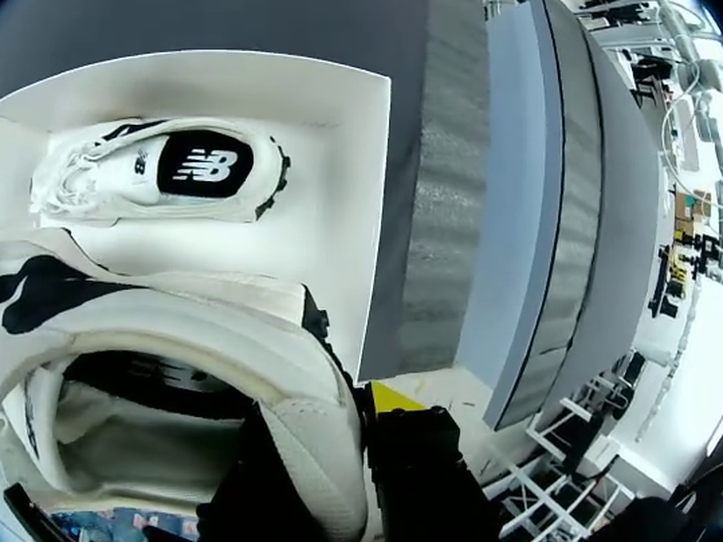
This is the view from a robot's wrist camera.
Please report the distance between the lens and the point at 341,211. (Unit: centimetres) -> The camera sees the point at 341,211 at a depth of 23.5 centimetres.
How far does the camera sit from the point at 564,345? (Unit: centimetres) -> From where the picture was taken, the point at 564,345 is about 59.5 centimetres away.
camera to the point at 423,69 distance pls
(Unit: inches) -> The point at 423,69 sits 11.9 inches from the camera.
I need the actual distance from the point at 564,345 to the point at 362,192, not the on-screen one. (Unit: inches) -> The straight-line distance between the point at 564,345 and the point at 362,192 is 28.6 inches.
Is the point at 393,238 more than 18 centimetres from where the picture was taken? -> Yes
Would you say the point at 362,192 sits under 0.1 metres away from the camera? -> No
